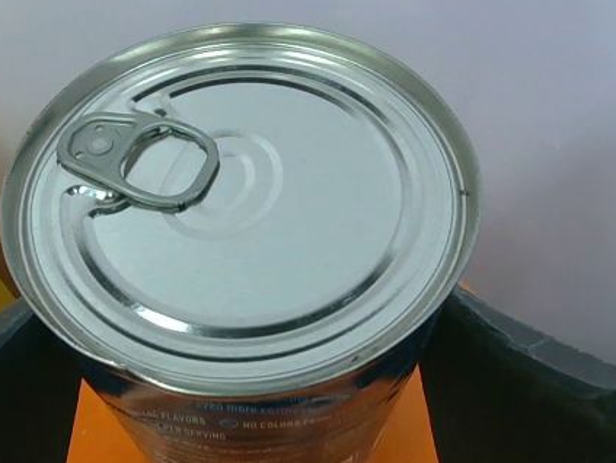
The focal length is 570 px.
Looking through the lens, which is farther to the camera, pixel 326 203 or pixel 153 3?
pixel 153 3

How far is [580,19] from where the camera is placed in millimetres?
265

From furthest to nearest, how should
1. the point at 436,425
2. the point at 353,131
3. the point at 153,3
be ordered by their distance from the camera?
the point at 153,3 → the point at 436,425 → the point at 353,131

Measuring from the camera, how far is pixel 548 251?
0.410 m

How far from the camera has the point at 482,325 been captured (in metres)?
0.106

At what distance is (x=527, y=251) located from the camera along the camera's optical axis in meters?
0.410

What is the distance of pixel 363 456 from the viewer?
144 mm

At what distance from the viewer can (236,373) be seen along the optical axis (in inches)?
3.27

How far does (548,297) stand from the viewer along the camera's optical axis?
1.504 ft

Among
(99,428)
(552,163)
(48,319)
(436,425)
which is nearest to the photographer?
(48,319)

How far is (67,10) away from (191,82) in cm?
20.1

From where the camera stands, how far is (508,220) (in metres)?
0.383

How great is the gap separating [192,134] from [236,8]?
0.185 metres

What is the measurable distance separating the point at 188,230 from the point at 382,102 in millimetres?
45

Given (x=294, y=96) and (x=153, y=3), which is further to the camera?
(x=153, y=3)

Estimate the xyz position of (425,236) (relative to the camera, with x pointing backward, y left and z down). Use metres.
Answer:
(-0.096, -0.019, 0.001)

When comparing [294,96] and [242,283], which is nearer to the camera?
[242,283]

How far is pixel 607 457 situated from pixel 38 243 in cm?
8.6

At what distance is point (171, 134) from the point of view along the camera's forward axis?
104 millimetres

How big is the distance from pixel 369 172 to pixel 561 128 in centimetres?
25.4

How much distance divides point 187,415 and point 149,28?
235mm

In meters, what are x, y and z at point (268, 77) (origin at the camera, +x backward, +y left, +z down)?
(-0.113, 0.008, -0.031)

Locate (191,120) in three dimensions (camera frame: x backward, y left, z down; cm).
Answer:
(-10.7, 2.2, -2.1)
